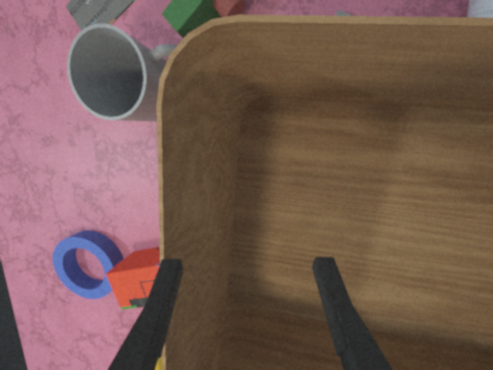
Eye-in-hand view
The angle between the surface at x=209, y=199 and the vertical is 0 deg.
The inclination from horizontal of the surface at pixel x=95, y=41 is 89 deg.
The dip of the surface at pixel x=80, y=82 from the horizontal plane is 89 deg.
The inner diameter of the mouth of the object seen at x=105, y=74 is 7.2 centimetres.
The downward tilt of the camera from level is 73 deg.
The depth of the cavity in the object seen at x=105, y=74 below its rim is 9.2 centimetres.
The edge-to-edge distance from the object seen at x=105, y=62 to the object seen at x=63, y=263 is 21.0 centimetres.
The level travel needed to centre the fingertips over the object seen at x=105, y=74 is 18.3 centimetres.
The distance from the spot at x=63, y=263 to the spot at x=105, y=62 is 32.3 centimetres.
